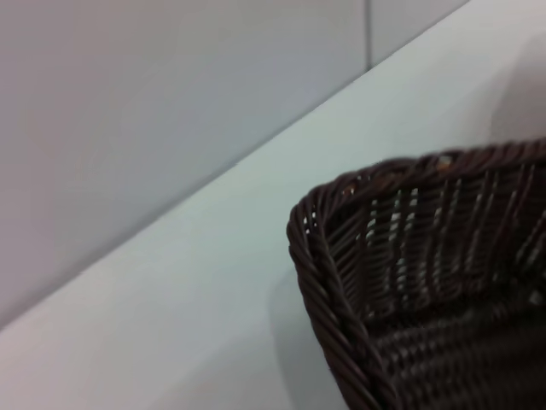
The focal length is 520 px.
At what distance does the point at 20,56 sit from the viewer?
0.355 m

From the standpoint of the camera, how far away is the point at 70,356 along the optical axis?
0.411 metres

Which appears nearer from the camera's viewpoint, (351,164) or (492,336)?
(492,336)

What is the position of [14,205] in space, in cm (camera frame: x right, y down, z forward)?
(-19.4, -0.1, 40.4)

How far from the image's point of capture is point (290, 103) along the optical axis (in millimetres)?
532

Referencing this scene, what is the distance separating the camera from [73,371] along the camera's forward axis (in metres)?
0.401

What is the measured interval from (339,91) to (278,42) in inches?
4.39

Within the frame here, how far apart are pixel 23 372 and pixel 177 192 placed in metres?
0.200

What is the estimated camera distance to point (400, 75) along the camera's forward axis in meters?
0.554

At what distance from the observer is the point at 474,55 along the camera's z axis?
0.551 m

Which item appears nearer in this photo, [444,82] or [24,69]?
[24,69]

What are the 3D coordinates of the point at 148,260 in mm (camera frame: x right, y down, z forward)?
(-104, 47, 459)

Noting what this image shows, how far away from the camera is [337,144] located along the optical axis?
0.505m

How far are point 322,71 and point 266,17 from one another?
0.096 m

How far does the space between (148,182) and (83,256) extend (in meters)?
0.088

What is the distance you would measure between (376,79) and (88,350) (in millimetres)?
388

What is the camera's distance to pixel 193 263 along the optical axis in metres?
0.446

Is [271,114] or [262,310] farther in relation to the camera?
[271,114]

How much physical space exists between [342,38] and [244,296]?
0.280m

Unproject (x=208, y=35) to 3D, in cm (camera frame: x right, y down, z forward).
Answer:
(-4.9, -14.4, 43.7)

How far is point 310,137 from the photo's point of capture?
0.520 meters
